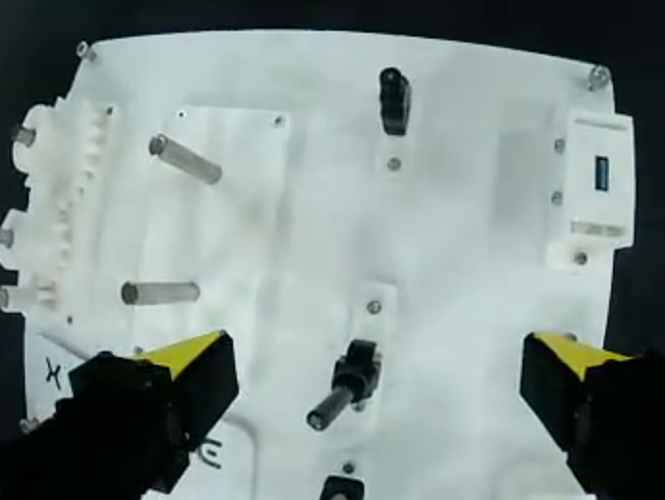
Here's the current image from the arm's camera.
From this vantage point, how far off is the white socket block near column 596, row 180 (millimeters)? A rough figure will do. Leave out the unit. 114
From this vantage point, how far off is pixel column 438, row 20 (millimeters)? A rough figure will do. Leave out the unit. 158
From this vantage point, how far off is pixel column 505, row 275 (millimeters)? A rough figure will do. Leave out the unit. 138
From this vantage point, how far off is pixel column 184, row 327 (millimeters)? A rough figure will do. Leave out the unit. 164
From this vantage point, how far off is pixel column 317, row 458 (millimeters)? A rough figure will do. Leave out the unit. 150
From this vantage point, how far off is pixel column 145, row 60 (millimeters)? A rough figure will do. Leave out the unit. 186
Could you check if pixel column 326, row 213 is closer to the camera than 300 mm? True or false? True
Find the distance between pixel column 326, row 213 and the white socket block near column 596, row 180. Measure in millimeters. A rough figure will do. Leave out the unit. 99
